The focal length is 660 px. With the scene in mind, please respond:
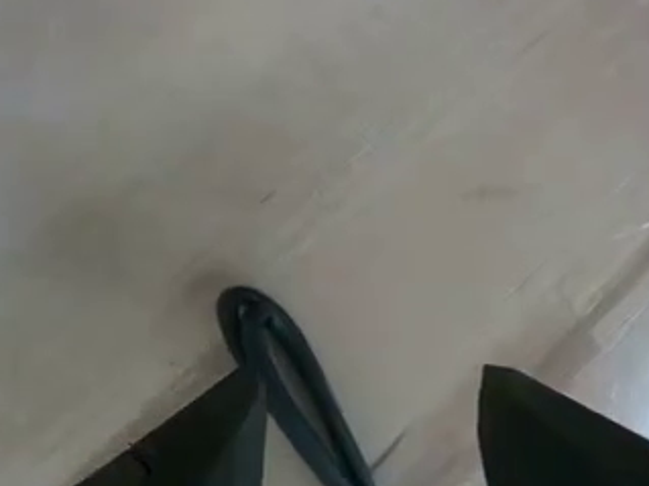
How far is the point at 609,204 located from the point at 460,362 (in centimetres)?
5.1

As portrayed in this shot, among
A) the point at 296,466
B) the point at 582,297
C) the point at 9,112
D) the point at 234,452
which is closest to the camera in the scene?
the point at 234,452

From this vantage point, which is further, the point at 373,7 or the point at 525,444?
the point at 373,7

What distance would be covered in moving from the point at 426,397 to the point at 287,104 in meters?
0.068

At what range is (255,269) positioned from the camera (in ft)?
0.421

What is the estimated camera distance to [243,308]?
0.411 ft

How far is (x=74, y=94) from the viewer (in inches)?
4.54

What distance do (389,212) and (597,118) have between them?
0.055 metres

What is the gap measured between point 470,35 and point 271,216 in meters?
0.056

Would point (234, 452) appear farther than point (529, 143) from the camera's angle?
No

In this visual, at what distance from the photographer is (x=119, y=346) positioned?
0.398ft

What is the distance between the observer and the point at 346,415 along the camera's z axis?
138 millimetres

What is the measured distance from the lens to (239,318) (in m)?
0.125

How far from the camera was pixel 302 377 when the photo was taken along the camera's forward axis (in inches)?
5.14

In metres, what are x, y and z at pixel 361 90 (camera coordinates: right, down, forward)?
(0.007, -0.030, 0.132)

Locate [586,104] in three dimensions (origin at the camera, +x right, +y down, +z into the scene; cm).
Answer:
(5.9, -3.1, 15.0)

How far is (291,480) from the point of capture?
0.135 metres

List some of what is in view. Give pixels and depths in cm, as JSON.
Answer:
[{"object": "black stick", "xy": [322, 436], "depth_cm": 13.1}]
